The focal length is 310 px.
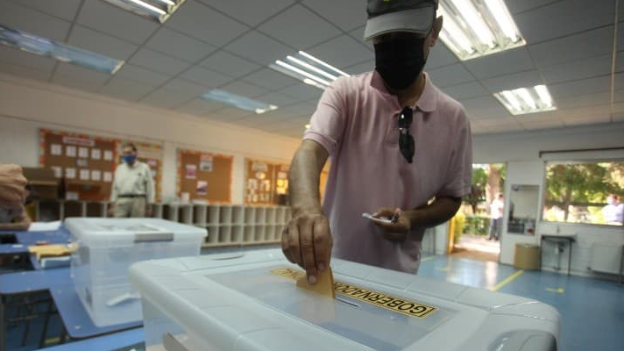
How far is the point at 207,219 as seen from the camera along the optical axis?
6.35m

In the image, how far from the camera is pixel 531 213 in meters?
6.11

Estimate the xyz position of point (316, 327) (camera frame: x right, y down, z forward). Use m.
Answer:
(0.01, 0.18, 0.37)

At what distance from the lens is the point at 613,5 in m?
2.26

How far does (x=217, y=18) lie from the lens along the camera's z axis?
8.74 feet

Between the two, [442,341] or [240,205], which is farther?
[240,205]

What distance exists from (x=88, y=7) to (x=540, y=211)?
7.51m

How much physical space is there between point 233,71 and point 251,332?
12.7ft

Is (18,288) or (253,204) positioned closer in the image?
(18,288)

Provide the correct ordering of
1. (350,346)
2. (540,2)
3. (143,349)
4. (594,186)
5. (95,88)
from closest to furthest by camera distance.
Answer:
(350,346), (143,349), (540,2), (95,88), (594,186)

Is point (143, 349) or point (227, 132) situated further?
point (227, 132)

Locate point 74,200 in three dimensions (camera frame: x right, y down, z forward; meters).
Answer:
(-3.70, 0.39, 4.74)

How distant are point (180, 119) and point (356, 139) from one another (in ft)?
19.6

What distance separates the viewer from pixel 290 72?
3876 millimetres

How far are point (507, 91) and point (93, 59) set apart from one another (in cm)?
539

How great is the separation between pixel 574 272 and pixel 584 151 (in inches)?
86.8

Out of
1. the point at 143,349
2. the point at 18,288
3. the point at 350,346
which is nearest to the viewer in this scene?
the point at 350,346

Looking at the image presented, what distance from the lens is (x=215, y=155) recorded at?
6635 mm

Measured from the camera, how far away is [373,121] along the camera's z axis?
871 mm

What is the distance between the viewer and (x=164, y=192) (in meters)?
5.94

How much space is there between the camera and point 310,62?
3.60m

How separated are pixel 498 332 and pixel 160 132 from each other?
6.39 metres

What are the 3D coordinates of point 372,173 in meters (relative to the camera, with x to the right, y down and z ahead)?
(0.17, -0.01, 0.87)
